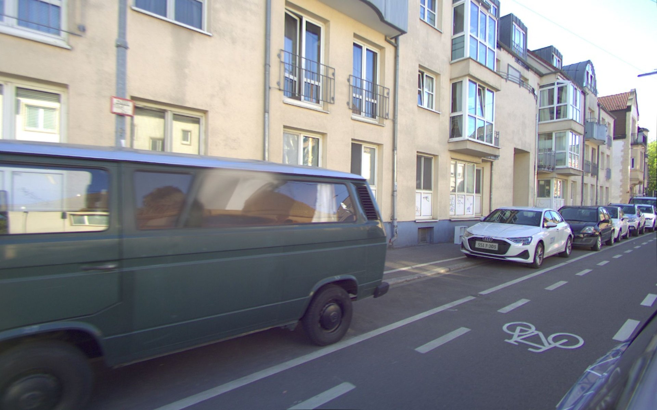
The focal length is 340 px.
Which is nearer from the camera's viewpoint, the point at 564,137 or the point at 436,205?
the point at 436,205

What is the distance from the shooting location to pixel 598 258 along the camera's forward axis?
30.6ft

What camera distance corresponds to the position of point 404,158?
1046cm

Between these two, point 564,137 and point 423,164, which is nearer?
point 423,164

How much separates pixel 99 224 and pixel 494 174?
16.0 meters

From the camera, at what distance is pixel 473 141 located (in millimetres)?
11768

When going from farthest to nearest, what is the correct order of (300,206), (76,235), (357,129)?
1. (357,129)
2. (300,206)
3. (76,235)

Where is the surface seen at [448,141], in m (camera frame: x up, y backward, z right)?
(2.03, -12.03, 4.39)

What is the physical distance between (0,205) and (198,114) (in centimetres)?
381

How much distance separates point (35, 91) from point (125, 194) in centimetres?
429

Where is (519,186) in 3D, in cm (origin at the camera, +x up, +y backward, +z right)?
(76, -1822, 1049)

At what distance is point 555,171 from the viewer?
2020 cm

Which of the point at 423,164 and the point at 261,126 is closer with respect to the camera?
the point at 261,126

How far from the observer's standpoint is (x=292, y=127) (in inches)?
313

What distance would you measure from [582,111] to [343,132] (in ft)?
73.5

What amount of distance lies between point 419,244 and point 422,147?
3045mm

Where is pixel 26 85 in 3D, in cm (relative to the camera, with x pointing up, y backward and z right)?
(163, -495, -434)

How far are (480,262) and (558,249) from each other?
2.33 metres

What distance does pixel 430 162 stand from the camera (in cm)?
1176

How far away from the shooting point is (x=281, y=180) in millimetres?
3291

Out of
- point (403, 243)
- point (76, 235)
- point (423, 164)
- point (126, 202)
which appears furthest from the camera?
point (423, 164)

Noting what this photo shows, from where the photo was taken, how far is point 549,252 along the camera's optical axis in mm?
8576

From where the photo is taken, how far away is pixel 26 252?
2.03 meters
